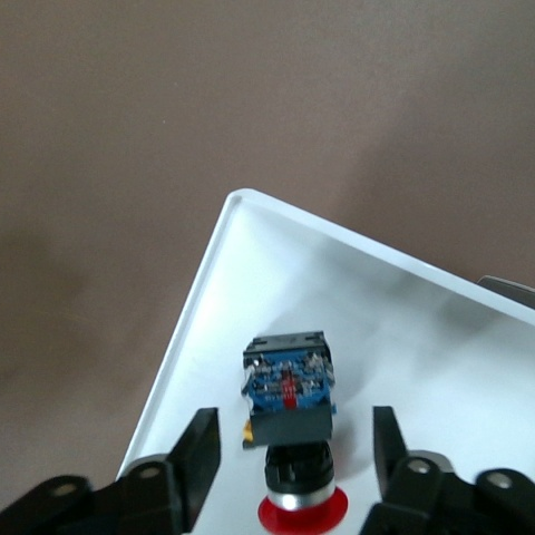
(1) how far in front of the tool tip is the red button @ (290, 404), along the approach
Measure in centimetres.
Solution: 1.0
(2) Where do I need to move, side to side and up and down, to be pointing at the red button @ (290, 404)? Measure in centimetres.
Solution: left: 0.3, then up: 0.5
